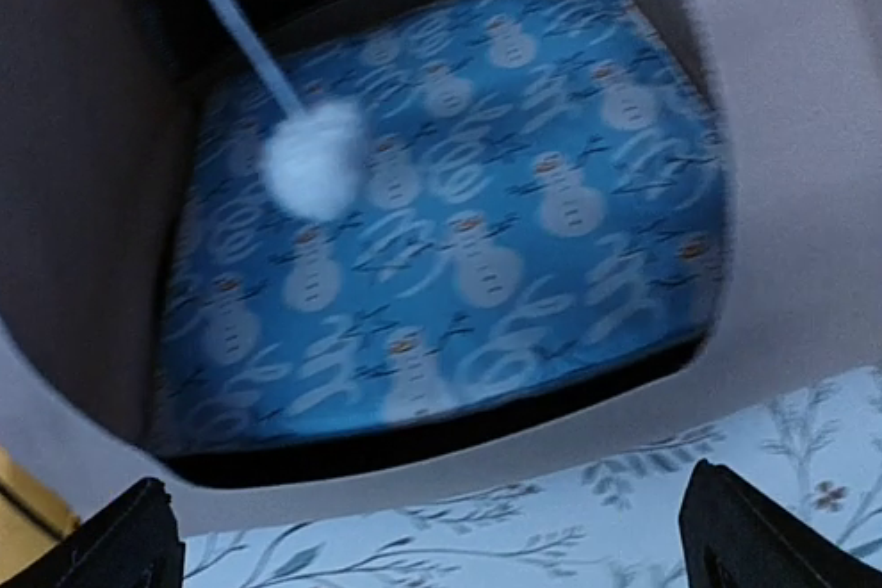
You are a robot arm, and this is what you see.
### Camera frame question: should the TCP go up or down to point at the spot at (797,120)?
up

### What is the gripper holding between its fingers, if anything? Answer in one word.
Nothing

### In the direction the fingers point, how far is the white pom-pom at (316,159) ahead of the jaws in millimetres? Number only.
117

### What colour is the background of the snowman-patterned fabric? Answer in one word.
Blue

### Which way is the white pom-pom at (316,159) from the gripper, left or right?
left

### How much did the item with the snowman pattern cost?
Can't tell from the photo

